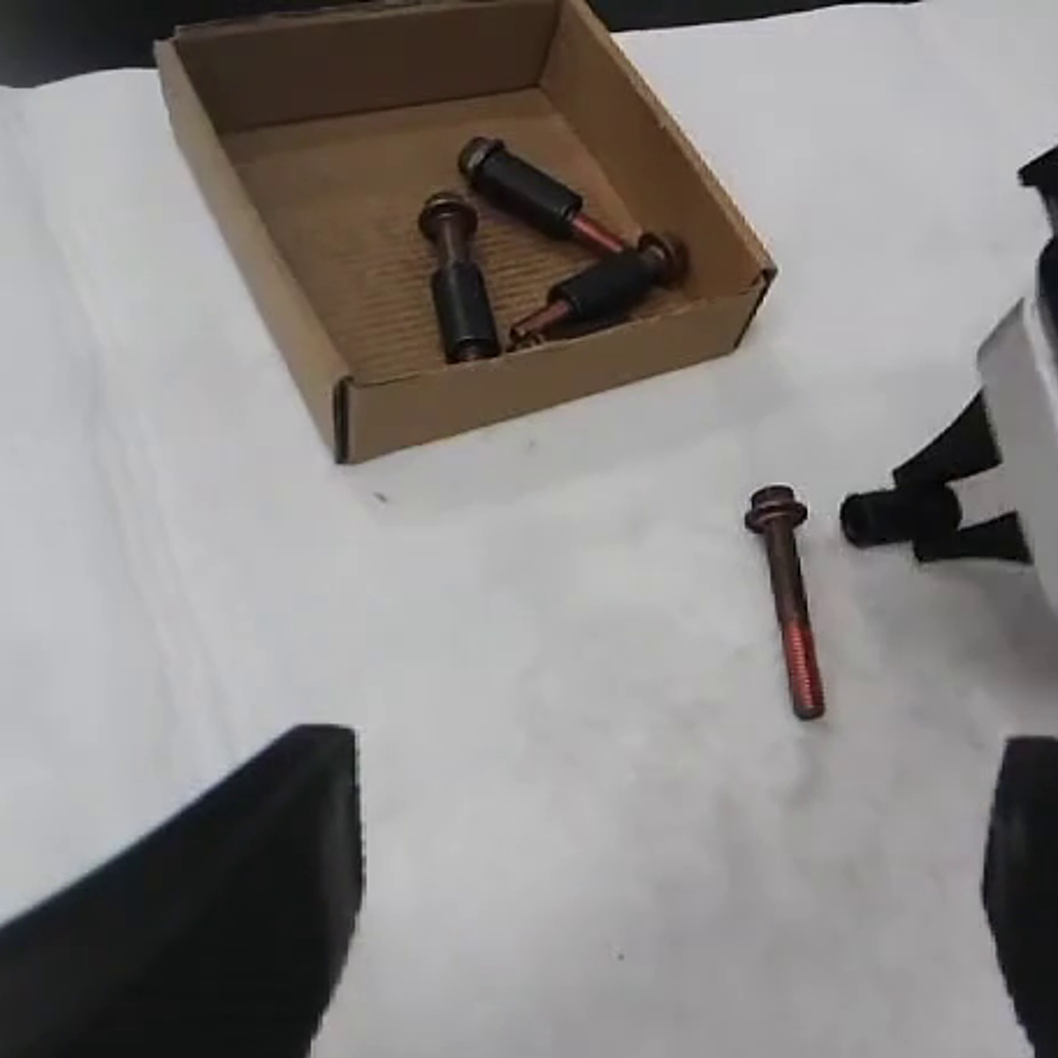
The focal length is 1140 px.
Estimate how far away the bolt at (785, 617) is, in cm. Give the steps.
Real size ≈ 7.3 cm
Opposite edges: (773, 485), (795, 714)
Size in the image = √((795 − 773)² + (714 − 485)²) = 230 px
Distance = focal length × real size / size in the image = 1140 × 7.3 / 230 = 36.2 cm
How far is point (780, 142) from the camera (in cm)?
48.7
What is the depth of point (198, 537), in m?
0.32
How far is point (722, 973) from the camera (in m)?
0.29
